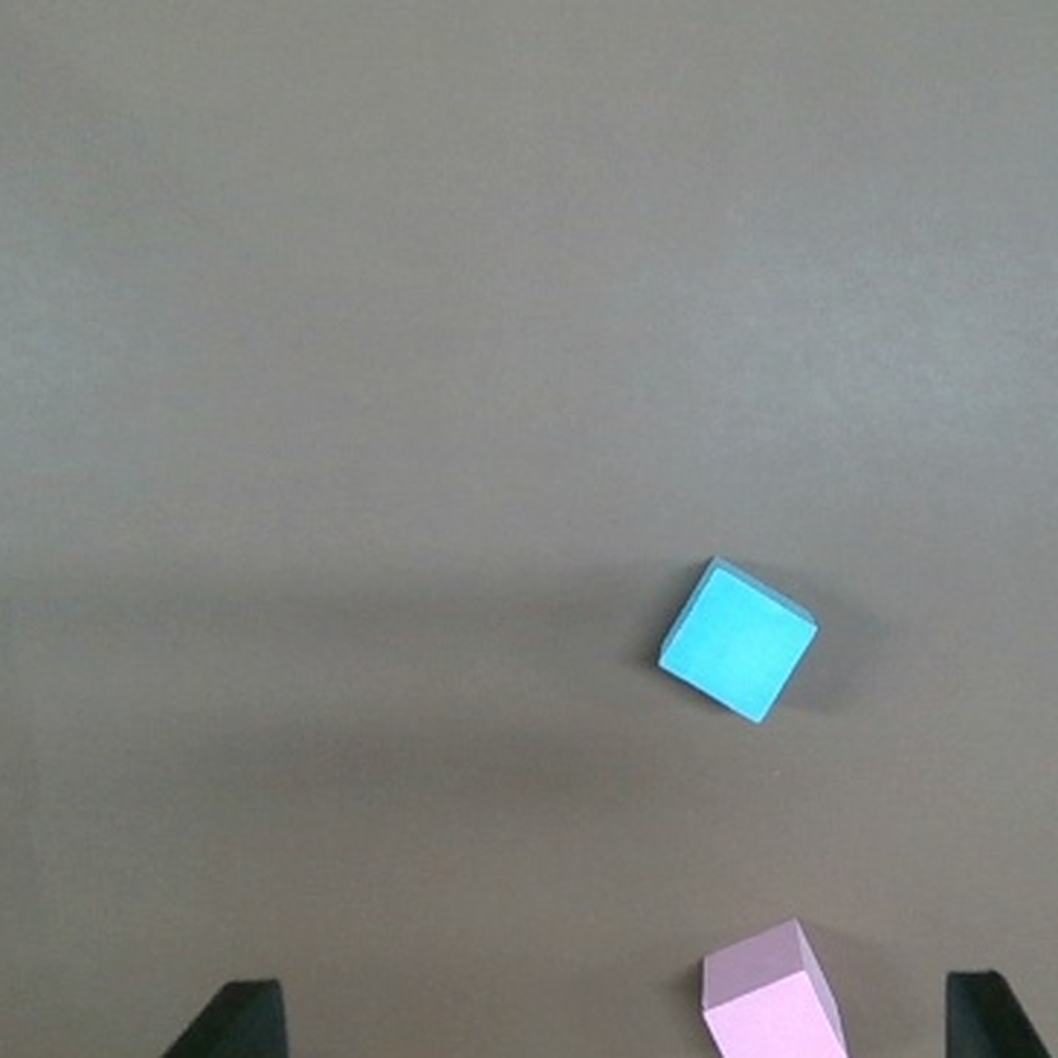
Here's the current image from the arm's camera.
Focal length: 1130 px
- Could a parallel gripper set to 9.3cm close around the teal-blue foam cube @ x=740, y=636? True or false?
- true
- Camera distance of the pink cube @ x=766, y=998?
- 58.6cm
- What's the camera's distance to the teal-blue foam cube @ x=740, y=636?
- 56.8cm
